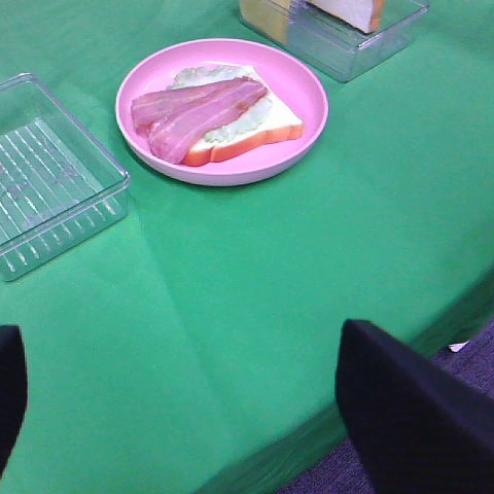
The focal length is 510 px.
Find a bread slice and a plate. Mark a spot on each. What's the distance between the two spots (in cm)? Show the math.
Bread slice: pixel (280, 126), depth ≈ 49.6 cm
Plate: pixel (291, 81), depth ≈ 54.4 cm
Difference across the image ≈ 6.0 cm
Depth difference = 54.4 - 49.6 = 4.8 cm
Straight-line distance = √(difference across the image² + depth difference²) = √(6.0² + 4.8²) = 7.7 cm
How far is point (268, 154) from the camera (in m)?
0.497
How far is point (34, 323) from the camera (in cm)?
39.8
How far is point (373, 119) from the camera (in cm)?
53.2
